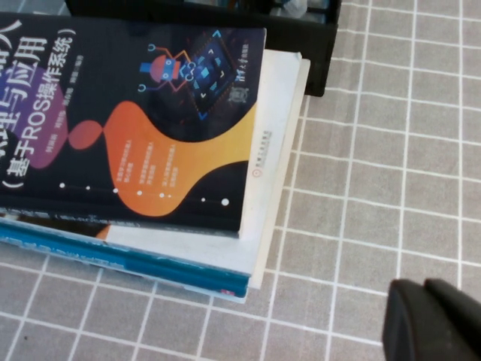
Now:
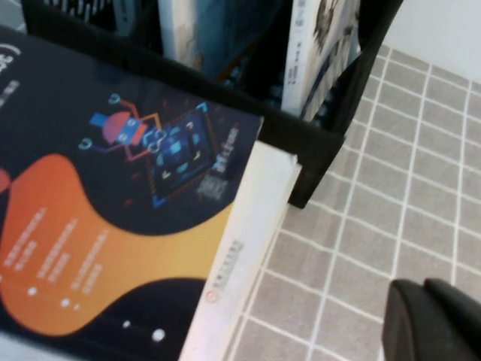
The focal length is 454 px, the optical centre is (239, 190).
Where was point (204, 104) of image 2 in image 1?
[217, 32]
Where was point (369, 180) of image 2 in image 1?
[376, 55]
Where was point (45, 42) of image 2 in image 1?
[88, 18]
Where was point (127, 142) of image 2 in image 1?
[169, 78]
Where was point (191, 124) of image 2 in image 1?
[211, 51]
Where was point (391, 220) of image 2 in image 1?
[400, 86]
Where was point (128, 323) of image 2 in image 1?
[203, 199]
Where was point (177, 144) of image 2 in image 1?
[205, 69]
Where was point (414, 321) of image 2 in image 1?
on the gripper
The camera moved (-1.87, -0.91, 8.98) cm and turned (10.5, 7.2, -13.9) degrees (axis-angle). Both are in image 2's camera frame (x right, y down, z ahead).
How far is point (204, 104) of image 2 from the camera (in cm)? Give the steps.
In image 1: (217, 32)
Lens distortion: small
With the camera's turn undone = (217, 32) rotated by (-10.5, -7.2, 13.9) degrees = (190, 112)
Disparity in x = 190 - 204 = -14 px
Pixels from centre = 190 - 239 = -49 px
Depth = (focal length * move right - pixels from centre * move ahead) / disparity = (454 * (-1.87) - (-49) * 8.98) / (-14) = (-848.98 - (-440.02)) / (-14) = -408.96 / (-14) = 29.2 cm
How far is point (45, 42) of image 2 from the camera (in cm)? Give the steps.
In image 1: (88, 18)
Lens distortion: small
With the camera's turn undone = (88, 18) rotated by (-10.5, -7.2, 13.9) degrees = (69, 65)
Disparity in x = 69 - 45 = 24 px
Pixels from centre = 69 - 239 = -170 px
Depth = (focal length * move right - pixels from centre * move ahead) / disparity = (454 * (-1.87) - (-170) * 8.98) / 24 = (-848.98 - (-1526.6)) / 24 = 677.62 / 24 = 28.2 cm
